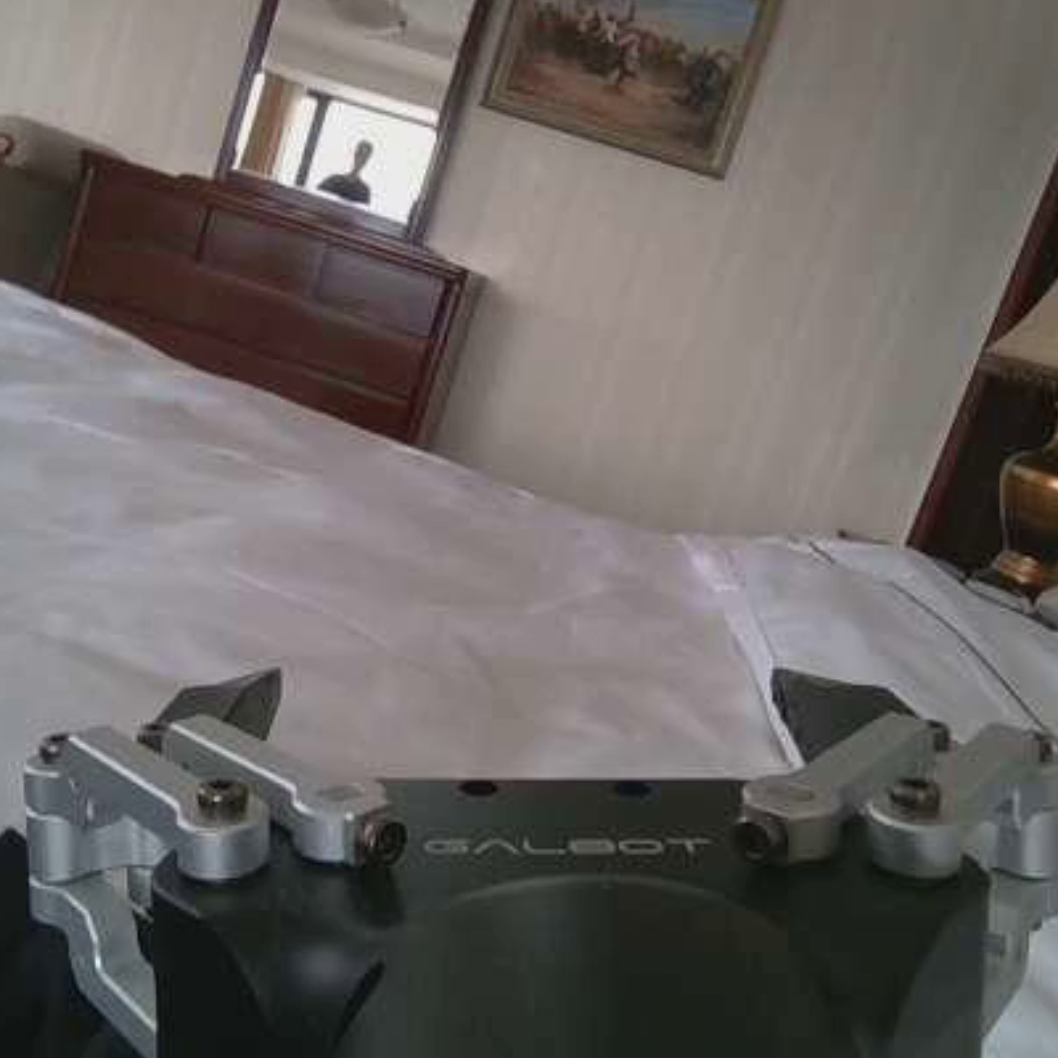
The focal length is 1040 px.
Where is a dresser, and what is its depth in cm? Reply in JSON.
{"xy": [265, 297], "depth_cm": 294.3}
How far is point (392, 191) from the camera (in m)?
3.33
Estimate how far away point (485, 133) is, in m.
3.31
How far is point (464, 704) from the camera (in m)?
0.63
